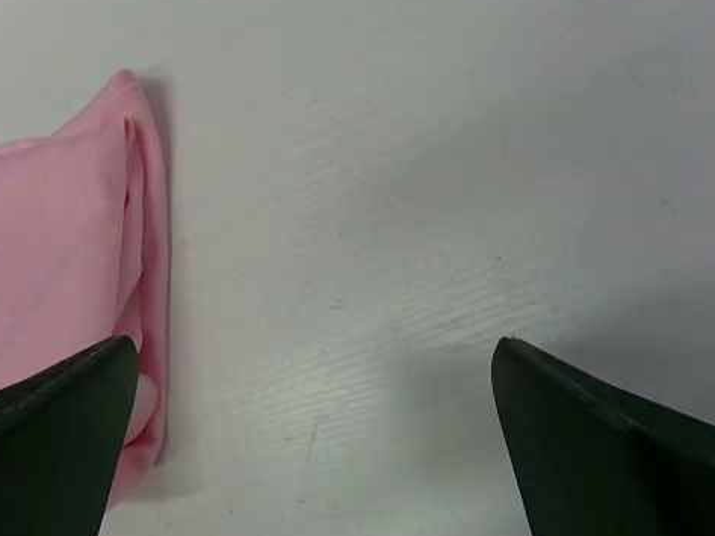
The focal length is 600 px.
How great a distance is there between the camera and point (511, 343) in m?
0.138

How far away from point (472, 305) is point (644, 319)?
0.058m

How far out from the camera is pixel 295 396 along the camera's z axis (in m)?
0.245

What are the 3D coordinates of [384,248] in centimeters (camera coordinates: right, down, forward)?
(1.1, -0.8, 24.0)

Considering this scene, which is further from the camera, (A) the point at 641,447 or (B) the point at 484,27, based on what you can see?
(B) the point at 484,27

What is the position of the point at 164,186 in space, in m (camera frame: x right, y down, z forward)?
(-0.092, -0.039, 0.278)

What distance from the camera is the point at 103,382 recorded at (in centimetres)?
12.4

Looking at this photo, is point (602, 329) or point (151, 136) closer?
point (602, 329)

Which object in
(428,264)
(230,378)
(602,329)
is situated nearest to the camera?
(602,329)

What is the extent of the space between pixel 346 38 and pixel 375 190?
0.070 m

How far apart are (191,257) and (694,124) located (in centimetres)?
20.5

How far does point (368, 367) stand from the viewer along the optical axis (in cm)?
23.7

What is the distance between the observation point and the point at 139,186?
277 mm

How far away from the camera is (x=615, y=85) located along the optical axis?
0.219 m

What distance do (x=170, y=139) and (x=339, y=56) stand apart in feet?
0.299

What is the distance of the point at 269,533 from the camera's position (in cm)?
24.2

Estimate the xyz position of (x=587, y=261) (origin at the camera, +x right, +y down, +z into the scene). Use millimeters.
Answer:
(81, -2, 216)

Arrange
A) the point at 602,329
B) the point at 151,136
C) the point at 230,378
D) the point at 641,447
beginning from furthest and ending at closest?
the point at 151,136, the point at 230,378, the point at 602,329, the point at 641,447

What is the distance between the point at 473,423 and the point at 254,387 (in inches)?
3.61

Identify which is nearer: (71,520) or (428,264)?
(71,520)

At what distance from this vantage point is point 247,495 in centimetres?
24.7

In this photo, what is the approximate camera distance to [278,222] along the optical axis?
0.257 metres

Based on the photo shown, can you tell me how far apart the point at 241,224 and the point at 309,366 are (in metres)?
0.070
